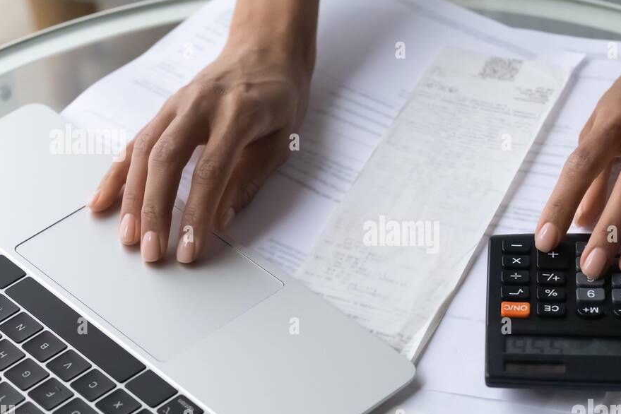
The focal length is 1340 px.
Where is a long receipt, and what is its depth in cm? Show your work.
Pixel: (432, 193)
Edges: (355, 317), (515, 58)
Apparent size = sqrt((515 - 355)^2 + (317 - 58)^2) = 304 px
Real size ≈ 20.4 cm
Distance from the camera = focal length * real size / apparent size = 1340 * 20.4 / 304 = 89.9 cm
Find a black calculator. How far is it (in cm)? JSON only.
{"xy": [586, 320], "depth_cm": 79.2}
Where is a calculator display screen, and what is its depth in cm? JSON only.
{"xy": [588, 346], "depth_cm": 78.2}
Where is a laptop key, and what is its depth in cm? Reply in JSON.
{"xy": [71, 330], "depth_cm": 79.5}
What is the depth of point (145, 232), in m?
0.845
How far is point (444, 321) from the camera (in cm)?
82.7
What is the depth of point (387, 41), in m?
1.016
